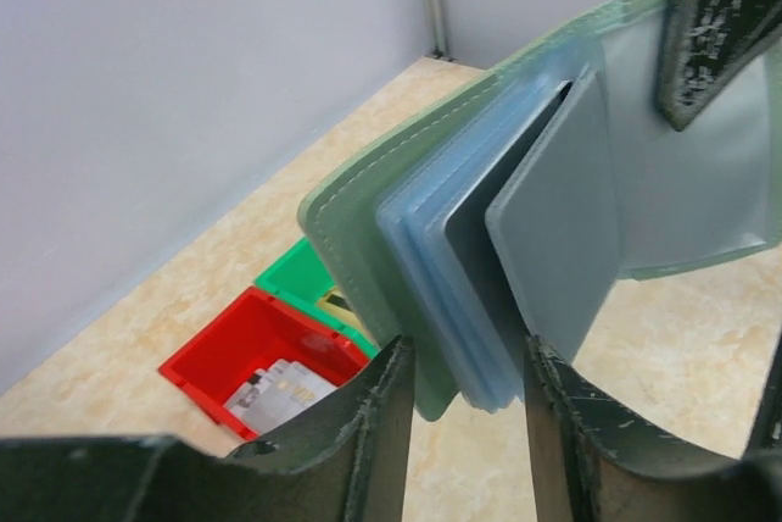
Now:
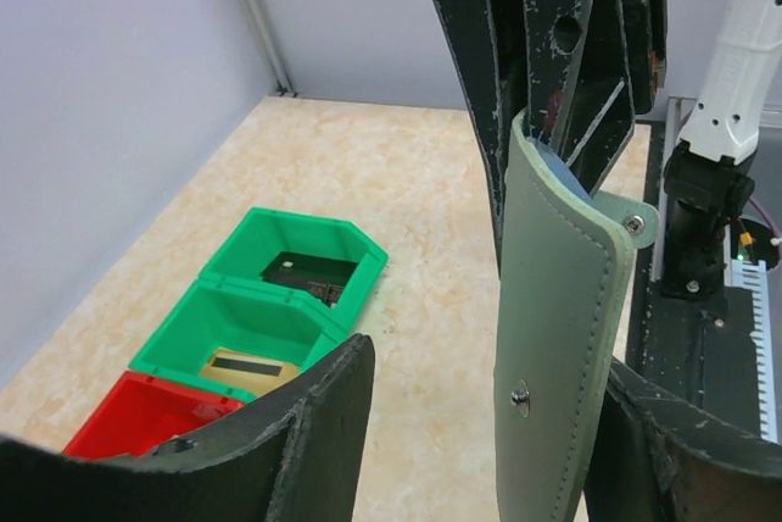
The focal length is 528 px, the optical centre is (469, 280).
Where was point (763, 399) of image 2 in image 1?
out of view
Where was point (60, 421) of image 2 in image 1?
[184, 320]
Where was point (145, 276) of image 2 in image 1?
[281, 205]
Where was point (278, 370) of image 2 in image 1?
hidden
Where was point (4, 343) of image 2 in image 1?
[153, 239]
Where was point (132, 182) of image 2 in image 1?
[287, 115]
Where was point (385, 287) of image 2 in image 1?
hidden
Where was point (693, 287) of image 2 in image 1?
out of view
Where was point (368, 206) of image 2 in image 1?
hidden
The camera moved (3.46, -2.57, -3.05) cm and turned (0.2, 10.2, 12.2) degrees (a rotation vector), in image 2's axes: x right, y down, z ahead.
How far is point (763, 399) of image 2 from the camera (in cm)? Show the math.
Same point in image 1: out of view, so can't triangulate
Depth ≈ 51.7 cm
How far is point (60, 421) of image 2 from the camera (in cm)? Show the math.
Same point in image 1: (184, 320)
Lens distortion: small
Corrected for the turn = (184, 320) rotated by (-0.2, -10.2, -12.2) degrees = (67, 404)
Shift in y = 404 - 421 = -17 px
Pixels from centre = 404 - 280 = 124 px
Depth = (focal length · move down - pixels from centre · move ahead) / shift = (528 · (-2.57) - 124 · (-3.05)) / (-17) = (-1356.96 - (-378.2)) / (-17) = -978.76 / (-17) = 57.6 cm
